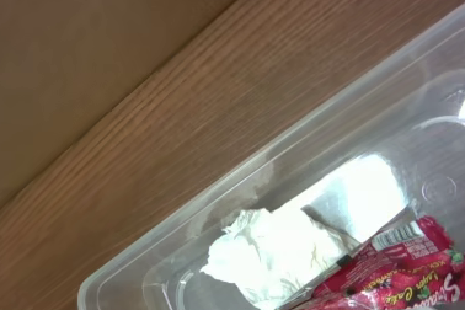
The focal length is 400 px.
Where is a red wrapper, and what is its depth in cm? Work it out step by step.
Position in the image: (407, 271)
Opposite edges: (284, 305), (460, 253)
Apparent span = √((460 - 284)² + (305 - 253)²) = 184 px
True span ≈ 11.4 cm
Depth = focal length × true span / apparent span = 400 × 11.4 / 184 = 24.8 cm
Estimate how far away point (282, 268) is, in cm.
29.6
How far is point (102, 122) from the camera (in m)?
0.44
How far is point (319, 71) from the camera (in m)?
0.33
